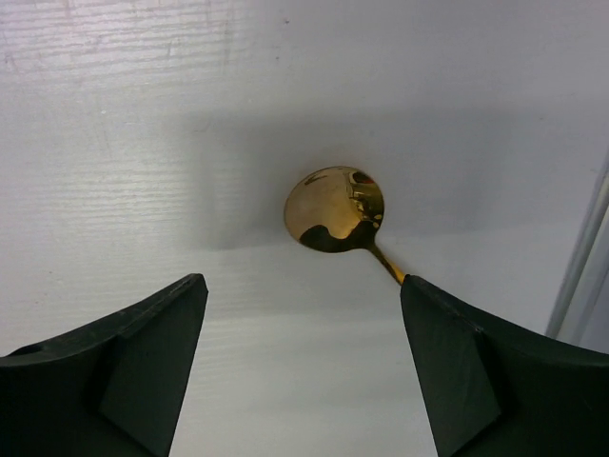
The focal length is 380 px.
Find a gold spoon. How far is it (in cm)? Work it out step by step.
Location: (333, 210)
Opposite edges: (340, 252), (370, 176)
Size in pixels = sqrt((370 - 340)**2 + (252 - 176)**2) = 82 px
Real size ~ 3.7 cm
Depth = focal length * real size / size in pixels = 380 * 3.7 / 82 = 17.1 cm
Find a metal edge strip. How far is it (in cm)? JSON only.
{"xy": [580, 276], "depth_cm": 19.7}
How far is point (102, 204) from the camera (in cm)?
15.0
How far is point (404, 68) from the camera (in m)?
0.134
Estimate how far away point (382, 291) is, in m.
0.183
